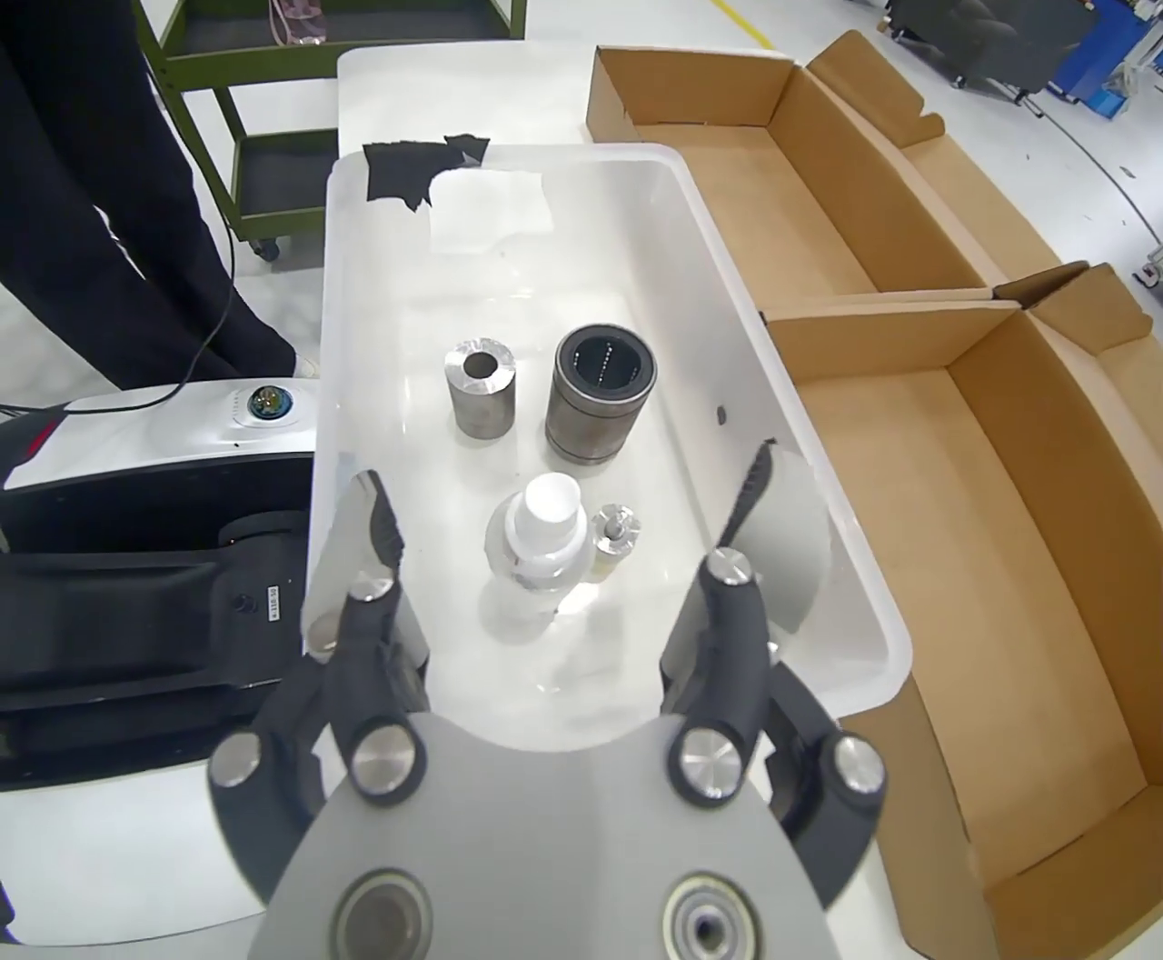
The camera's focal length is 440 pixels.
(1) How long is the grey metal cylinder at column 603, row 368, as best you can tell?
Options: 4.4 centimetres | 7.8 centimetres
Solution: 7.8 centimetres
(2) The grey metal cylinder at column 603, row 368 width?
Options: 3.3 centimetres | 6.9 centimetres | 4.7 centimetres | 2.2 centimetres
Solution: 4.7 centimetres
